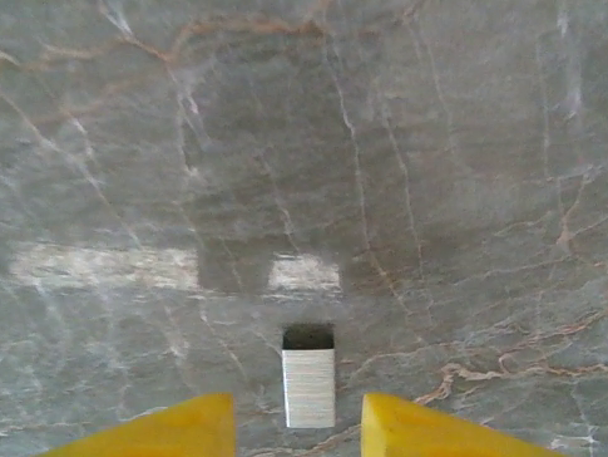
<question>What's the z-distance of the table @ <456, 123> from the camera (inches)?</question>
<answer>Looks like 3.9 in.</answer>
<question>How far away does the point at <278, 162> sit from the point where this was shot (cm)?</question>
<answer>10.3 cm from the camera.</answer>
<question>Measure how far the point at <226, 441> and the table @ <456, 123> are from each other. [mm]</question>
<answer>About 74 mm apart.</answer>
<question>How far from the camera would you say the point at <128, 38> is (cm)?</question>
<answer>About 9.4 cm from the camera.</answer>
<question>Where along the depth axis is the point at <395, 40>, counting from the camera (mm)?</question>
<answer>Looks like 94 mm.</answer>
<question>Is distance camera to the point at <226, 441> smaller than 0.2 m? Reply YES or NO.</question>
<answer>YES</answer>
